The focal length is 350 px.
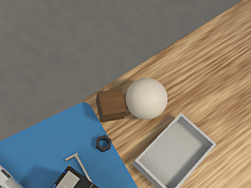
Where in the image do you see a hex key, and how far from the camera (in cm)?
(80, 164), 45.4 cm

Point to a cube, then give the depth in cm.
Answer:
(110, 105), 46.2 cm

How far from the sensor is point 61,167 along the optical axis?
0.453 meters

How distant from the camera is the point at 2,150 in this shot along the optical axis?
0.450 m

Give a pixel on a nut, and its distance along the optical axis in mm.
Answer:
(107, 139), 469 mm

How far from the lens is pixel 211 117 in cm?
51.6

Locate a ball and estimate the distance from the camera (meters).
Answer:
(146,98), 0.453 meters

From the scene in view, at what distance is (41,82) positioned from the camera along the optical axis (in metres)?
1.517

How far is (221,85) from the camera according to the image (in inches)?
21.25

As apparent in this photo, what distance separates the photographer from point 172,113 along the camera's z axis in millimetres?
509

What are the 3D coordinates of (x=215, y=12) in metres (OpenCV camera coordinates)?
(0.452, -0.414, 1.814)

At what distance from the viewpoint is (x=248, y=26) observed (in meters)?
0.593

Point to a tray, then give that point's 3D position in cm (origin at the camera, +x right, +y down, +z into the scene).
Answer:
(174, 155), at (6.6, 8.4, 48.1)

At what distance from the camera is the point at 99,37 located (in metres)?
1.654
